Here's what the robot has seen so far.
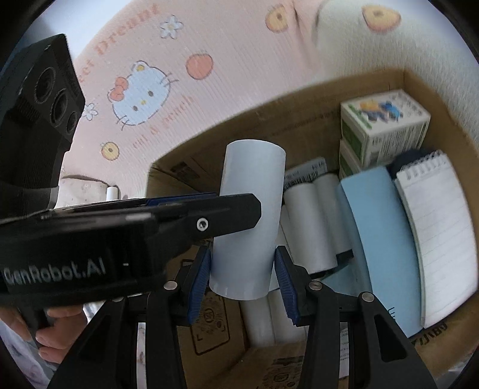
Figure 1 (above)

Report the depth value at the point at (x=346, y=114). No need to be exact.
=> The estimated depth of the point at (x=346, y=114) from the camera is 124 mm.
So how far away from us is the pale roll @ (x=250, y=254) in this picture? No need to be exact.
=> From the viewpoint of this photo, the pale roll @ (x=250, y=254) is 106 mm away.
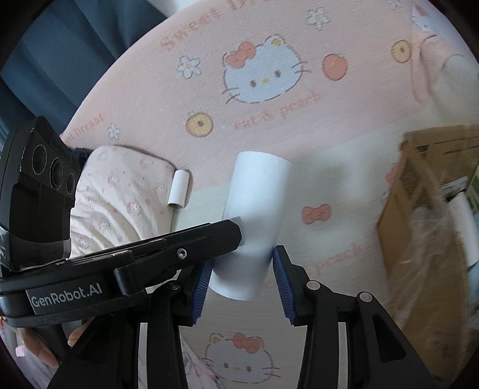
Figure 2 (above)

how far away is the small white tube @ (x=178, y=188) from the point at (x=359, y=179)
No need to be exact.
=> A string stretched from the point at (x=359, y=179) to the small white tube @ (x=178, y=188) would measure 407 mm.
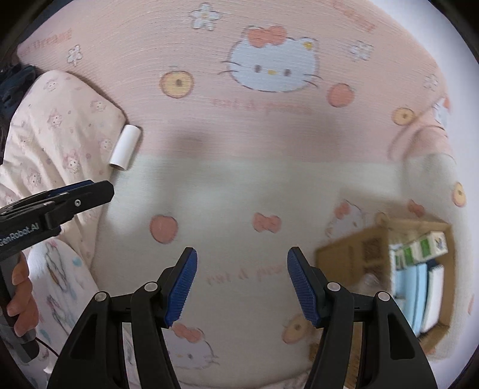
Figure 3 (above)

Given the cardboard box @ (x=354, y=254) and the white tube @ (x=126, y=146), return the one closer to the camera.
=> The nearer to the camera, of the cardboard box @ (x=354, y=254) and the white tube @ (x=126, y=146), is the cardboard box.
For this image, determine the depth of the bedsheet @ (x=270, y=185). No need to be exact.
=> The camera sees the bedsheet @ (x=270, y=185) at a depth of 342 mm.
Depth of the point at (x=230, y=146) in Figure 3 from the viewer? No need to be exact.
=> Seen from the camera, the point at (x=230, y=146) in Figure 3 lies at a depth of 356 mm.
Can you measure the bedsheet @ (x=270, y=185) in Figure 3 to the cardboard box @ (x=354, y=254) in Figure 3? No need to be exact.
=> As the crow flies, the bedsheet @ (x=270, y=185) in Figure 3 to the cardboard box @ (x=354, y=254) in Figure 3 is 194 mm.
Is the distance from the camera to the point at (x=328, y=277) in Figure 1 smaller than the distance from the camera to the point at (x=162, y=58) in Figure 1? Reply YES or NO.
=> YES
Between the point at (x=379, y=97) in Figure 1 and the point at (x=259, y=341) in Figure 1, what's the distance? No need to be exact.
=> The point at (x=379, y=97) in Figure 1 and the point at (x=259, y=341) in Figure 1 sit about 305 mm from each other.
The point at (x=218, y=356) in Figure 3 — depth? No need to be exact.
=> The scene depth at the point at (x=218, y=356) in Figure 3 is 219 mm.
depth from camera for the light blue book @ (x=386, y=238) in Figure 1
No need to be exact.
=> The camera's distance to the light blue book @ (x=386, y=238) in Figure 1 comes out to 105 mm.
